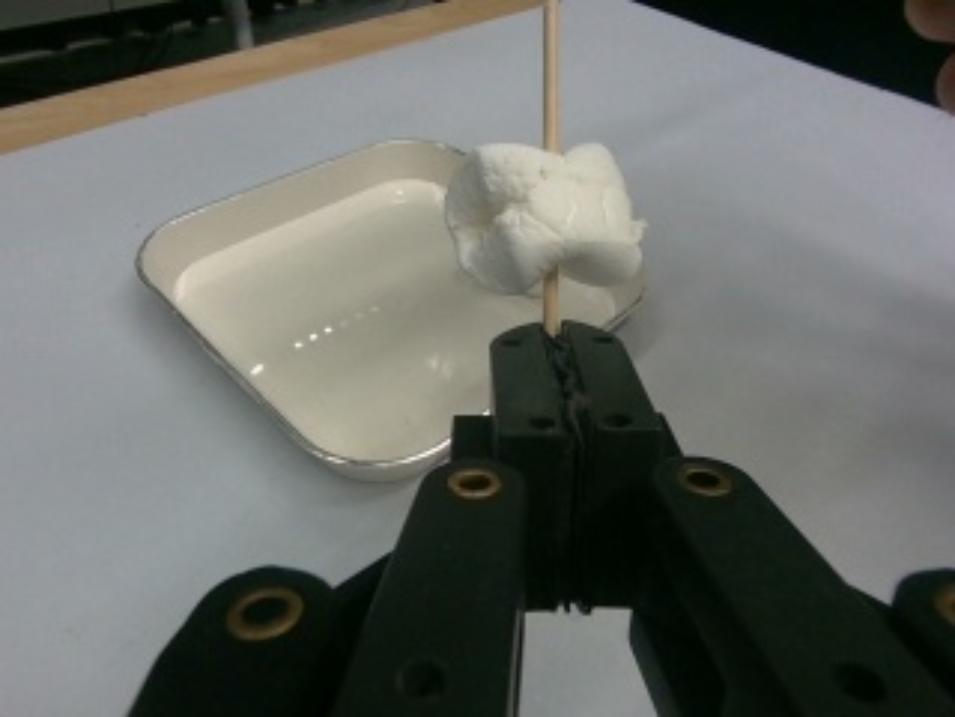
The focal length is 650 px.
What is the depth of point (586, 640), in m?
0.167
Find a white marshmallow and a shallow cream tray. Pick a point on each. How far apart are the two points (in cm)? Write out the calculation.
White marshmallow: at (538, 216), depth ≈ 13.9 cm
Shallow cream tray: at (305, 276), depth ≈ 25.8 cm
Offset across the image ≈ 8.4 cm
Depth offset = 25.8 - 13.9 = 11.9 cm
Distance = sqrt(offset across the image^2 + depth offset^2) = sqrt(8.4^2 + 11.9^2) = 14.6 cm
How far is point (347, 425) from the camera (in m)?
0.208
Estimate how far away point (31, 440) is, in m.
0.197
